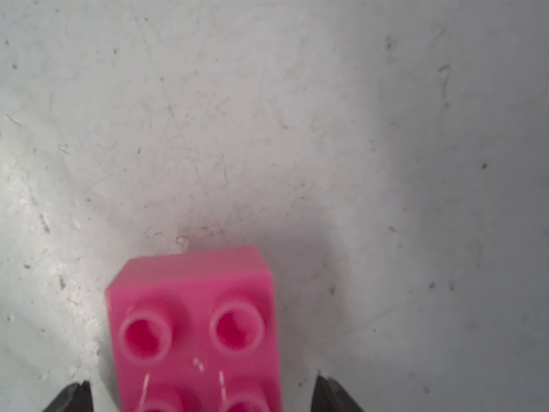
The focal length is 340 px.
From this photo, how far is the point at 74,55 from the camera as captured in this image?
3.28 inches

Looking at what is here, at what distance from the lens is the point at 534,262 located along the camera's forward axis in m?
0.12

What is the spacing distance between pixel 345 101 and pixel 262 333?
2.50 inches

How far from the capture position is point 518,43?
0.11 m

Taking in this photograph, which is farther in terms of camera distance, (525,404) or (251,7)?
(525,404)

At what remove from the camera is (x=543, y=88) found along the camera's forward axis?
112 mm

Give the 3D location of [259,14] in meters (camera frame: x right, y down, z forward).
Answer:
(-0.005, -0.048, 0.093)

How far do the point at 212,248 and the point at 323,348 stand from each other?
0.04m

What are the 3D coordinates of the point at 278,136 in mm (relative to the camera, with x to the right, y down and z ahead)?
(0, -18, 98)

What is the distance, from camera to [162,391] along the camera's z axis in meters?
0.07

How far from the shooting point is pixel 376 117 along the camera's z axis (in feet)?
0.34

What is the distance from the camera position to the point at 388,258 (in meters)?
0.11

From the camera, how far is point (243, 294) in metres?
0.07

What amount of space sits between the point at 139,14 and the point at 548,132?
0.386ft

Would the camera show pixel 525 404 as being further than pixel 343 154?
Yes

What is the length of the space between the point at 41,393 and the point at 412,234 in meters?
0.12

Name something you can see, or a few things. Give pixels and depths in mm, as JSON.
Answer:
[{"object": "pink brick", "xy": [195, 352], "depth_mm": 71}]
